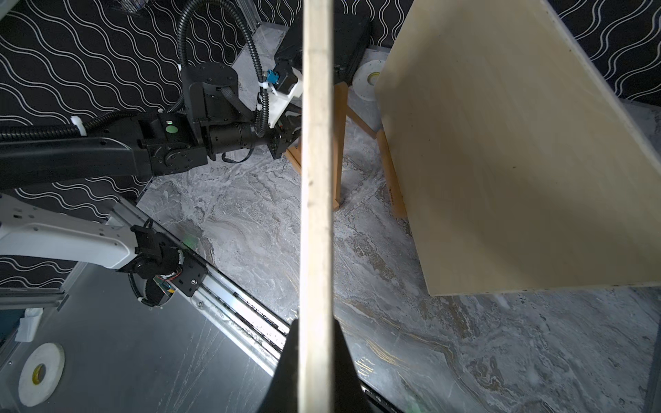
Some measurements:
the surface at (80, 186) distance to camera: 0.606 meters.
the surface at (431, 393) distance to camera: 0.404 meters.
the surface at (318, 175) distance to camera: 0.067 meters.
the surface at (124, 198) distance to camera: 0.696 meters.
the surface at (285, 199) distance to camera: 0.584 meters.
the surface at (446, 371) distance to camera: 0.410 meters.
